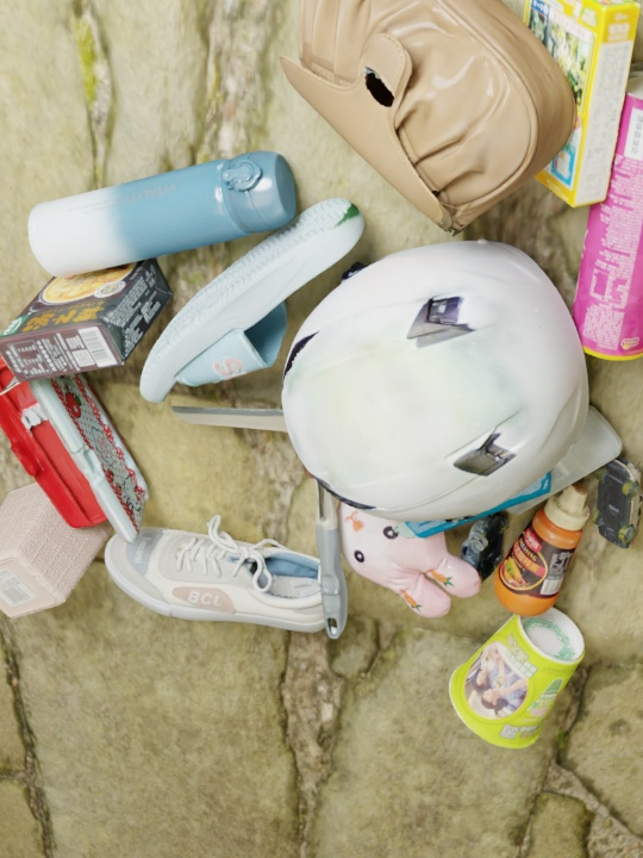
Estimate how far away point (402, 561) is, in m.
1.029
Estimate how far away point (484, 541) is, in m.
1.050
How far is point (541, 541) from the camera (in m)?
1.008
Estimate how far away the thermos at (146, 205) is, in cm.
87.0
